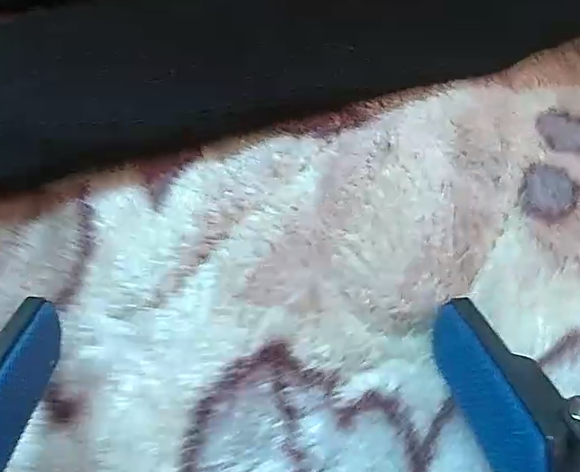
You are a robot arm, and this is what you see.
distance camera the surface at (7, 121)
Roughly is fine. 15 cm
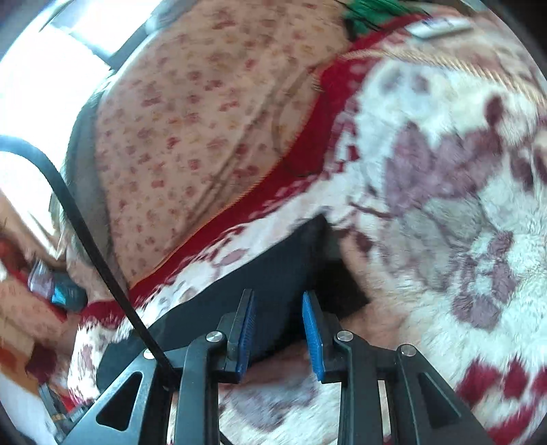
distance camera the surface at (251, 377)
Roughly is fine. 17 cm
